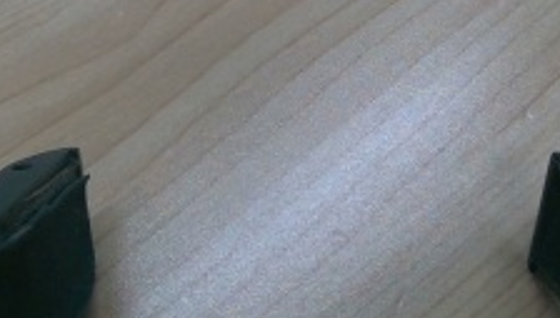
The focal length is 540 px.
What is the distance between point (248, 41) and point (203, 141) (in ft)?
0.09

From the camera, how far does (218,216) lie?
106mm

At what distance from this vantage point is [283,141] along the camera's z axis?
114mm

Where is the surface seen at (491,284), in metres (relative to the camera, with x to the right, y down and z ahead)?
(0.040, 0.024, 0.101)

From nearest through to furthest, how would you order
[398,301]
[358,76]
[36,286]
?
1. [36,286]
2. [398,301]
3. [358,76]

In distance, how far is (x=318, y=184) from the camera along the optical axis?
0.11m

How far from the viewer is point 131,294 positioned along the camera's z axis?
98 millimetres

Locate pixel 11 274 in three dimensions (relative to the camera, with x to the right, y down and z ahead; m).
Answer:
(-0.034, 0.015, 0.068)

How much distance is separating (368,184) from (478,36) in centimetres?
4.8

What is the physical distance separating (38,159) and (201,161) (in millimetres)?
34

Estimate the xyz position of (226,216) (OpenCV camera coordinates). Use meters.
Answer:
(-0.011, 0.011, 0.106)

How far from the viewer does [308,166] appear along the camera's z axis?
0.366 ft

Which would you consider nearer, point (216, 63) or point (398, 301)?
point (398, 301)

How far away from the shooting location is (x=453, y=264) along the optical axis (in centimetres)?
10.3

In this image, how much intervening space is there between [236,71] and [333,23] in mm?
26

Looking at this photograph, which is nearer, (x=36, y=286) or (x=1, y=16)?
(x=36, y=286)

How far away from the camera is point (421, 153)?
11.4 centimetres

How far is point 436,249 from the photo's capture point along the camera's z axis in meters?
0.10

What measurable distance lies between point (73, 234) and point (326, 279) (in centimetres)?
4.6

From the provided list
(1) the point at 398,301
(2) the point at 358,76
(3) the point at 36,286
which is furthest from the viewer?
(2) the point at 358,76

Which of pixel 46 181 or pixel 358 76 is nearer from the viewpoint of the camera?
pixel 46 181

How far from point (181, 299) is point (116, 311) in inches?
0.47

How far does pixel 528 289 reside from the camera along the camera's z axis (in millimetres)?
101
